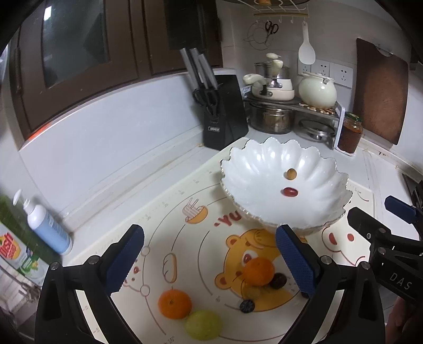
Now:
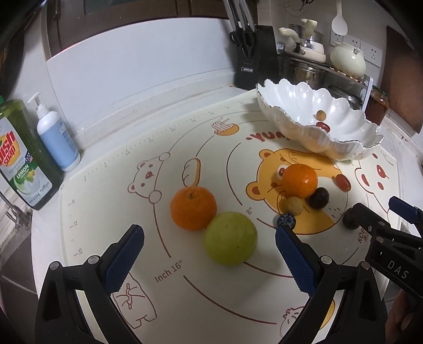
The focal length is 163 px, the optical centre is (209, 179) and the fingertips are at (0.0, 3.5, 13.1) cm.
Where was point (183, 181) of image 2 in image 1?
[164, 277]
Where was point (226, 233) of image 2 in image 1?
[197, 329]
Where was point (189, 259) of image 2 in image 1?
[178, 335]
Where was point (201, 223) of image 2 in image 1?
[181, 316]
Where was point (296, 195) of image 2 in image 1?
[254, 286]
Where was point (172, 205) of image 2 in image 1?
[159, 305]
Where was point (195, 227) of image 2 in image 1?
[178, 317]
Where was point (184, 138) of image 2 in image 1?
[159, 228]
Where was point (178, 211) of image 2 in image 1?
[164, 312]
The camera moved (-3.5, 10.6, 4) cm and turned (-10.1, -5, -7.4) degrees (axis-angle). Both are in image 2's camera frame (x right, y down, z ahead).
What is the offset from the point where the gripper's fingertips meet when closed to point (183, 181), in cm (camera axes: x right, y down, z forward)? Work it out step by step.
In image 1: (164, 277)
Lens distortion: too large to triangulate
Depth by eye ~ 21.7 cm
Right of the camera = (x - centre x) * depth / focal length = (183 - 209) * 21.7 / 163 = -3.5 cm
Down from the camera = (y - centre y) * depth / focal length = (181 - 179) * 21.7 / 163 = 0.3 cm
From the fingertips = (right, down, depth) - fingertips = (-3.5, 0.3, 21.7) - (0.0, 3.5, 13.1) = (-3.5, -3.2, 8.6) cm
Would the fingertips close on that exact spot? no
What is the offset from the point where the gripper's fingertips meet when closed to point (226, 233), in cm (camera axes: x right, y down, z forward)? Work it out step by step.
In image 1: (197, 329)
Lens distortion: too large to triangulate
Depth by eye ~ 12.2 cm
Right of the camera ~ 1.3 cm
Down from the camera ~ 4.2 cm
From the fingertips = (right, down, depth) - fingertips = (1.3, 4.2, 12.2) - (0.0, 3.5, 13.1) = (1.3, 0.7, -0.9) cm
Would the fingertips close on that exact spot? yes
